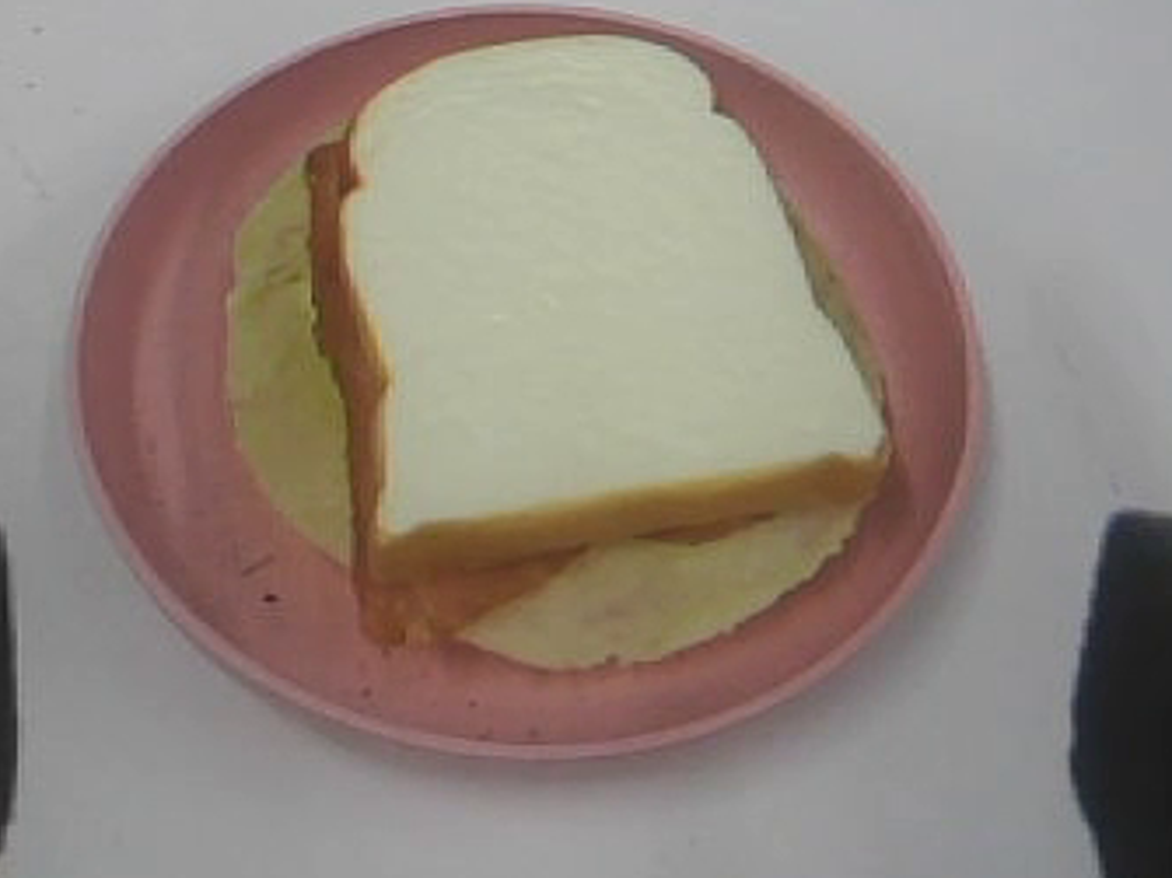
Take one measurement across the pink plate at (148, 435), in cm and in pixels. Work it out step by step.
Physical size ≈ 20.4 cm
Edges: (78, 384), (984, 384)
Apparent size = 984 − 78 = 906 px
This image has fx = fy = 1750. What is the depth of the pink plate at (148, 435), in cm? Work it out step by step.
Depth = focal length × physical size ÷ apparent size = 1750 × 20.4 ÷ 906 = 39.4 cm
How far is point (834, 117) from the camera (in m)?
0.45
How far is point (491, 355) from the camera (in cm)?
36.6
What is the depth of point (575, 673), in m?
0.36
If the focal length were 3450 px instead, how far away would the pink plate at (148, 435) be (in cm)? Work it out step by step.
Depth = focal length × physical size ÷ apparent size = 3450 × 20.4 ÷ 906 = 77.7 cm
